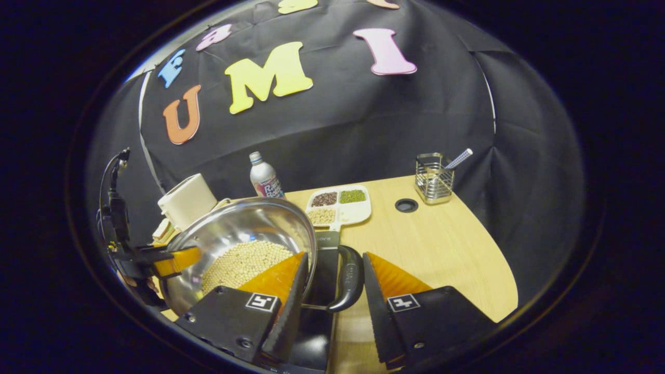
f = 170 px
Operator: Is the surface at (263,170) further back in the scene than the surface at (240,206)?
a: No
b: Yes
Robot: b
Operator: I want to know how far the surface at (200,205) is from the surface at (460,246).
a: 78 centimeters
b: 160 centimeters
Robot: a
Operator: Can you tell if the surface at (414,257) is closer to the camera than the surface at (200,205)?
a: No
b: Yes
Robot: b
Operator: dist the surface at (240,206) to the surface at (414,257)?
a: 135 centimeters
b: 66 centimeters
c: 15 centimeters
d: 32 centimeters
Robot: d
Operator: Measure the surface at (413,242) to the surface at (263,170), straight line.
a: 36 centimeters
b: 20 centimeters
Robot: a
Operator: distance from camera to the surface at (281,235)?
a: 38 centimeters
b: 25 centimeters
c: 88 centimeters
d: 58 centimeters
Robot: b
Operator: the depth at the surface at (460,246)?
a: 11 centimeters
b: 22 centimeters
c: 6 centimeters
d: 44 centimeters
Robot: b
Operator: Depth reading at the surface at (413,242)?
a: 13 centimeters
b: 27 centimeters
Robot: b
